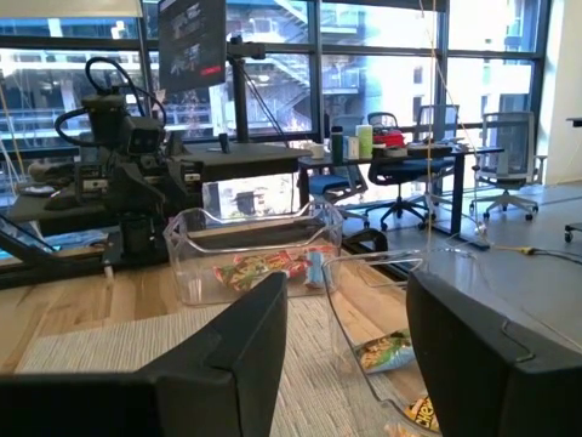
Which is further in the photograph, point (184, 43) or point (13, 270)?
point (184, 43)

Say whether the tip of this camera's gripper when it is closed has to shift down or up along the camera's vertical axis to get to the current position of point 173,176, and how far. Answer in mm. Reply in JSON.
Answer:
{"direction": "up", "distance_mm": 79}

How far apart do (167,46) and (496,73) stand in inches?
165.56

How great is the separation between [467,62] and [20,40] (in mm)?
4106

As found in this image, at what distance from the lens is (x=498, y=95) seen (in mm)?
4360

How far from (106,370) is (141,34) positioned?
3.301 m

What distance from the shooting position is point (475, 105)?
4298 millimetres

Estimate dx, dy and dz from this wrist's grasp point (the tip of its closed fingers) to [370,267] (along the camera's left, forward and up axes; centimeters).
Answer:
(-12.1, 56.3, -6.6)

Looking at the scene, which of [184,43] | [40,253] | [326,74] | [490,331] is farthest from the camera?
[326,74]

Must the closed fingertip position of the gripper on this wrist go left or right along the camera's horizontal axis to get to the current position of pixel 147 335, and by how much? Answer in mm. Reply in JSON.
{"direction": "left", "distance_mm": 193}

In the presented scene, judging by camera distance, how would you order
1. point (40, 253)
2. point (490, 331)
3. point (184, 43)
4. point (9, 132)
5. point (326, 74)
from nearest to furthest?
1. point (490, 331)
2. point (40, 253)
3. point (184, 43)
4. point (9, 132)
5. point (326, 74)

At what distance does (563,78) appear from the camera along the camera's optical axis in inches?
167.91

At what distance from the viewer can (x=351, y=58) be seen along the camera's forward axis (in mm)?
3741

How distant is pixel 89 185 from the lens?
554 millimetres

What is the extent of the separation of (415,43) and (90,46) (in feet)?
9.676

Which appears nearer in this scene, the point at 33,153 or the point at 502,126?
the point at 33,153

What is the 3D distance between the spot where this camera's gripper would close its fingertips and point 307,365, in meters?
0.340

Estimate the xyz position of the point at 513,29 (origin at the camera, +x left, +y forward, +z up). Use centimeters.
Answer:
(-249.2, 425.9, 211.2)

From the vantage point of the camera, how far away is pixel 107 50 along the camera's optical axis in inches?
123.78

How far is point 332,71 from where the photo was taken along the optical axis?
371.5 centimetres

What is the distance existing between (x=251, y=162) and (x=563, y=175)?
480.5cm

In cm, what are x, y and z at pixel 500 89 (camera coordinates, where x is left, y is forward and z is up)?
(-238.3, 435.0, 147.1)

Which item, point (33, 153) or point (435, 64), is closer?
point (33, 153)

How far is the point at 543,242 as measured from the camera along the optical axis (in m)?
3.091

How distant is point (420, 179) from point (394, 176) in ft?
0.705

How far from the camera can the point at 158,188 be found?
0.598 meters

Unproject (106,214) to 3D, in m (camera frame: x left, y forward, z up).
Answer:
(0.338, 0.736, 0.008)
